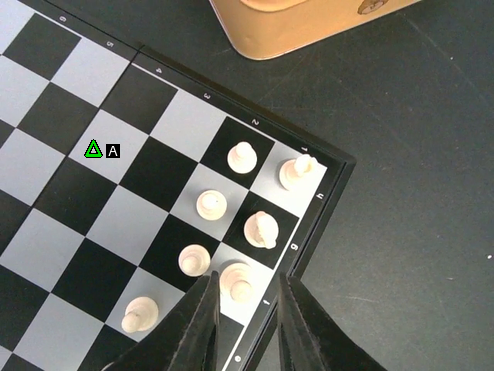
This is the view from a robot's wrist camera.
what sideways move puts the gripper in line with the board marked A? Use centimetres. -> Left 8.6 centimetres
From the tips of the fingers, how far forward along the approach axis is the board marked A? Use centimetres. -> 8.3 centimetres
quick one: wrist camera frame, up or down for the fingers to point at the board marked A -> Up
